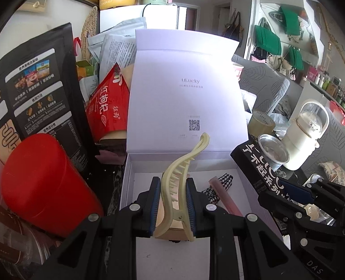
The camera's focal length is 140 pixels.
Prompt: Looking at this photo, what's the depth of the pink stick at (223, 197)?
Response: approx. 0.191 m

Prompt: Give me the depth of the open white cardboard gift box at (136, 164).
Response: approx. 0.228 m

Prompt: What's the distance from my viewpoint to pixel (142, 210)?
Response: approx. 0.075 m

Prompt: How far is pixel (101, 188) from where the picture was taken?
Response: approx. 0.218 m

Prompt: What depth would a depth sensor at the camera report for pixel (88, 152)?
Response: approx. 0.218 m

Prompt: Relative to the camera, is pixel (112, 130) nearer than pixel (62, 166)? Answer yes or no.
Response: no

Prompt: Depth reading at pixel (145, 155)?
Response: approx. 0.217 m

